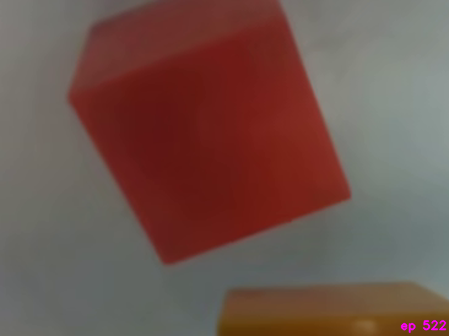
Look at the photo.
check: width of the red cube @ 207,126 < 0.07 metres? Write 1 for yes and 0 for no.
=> 1
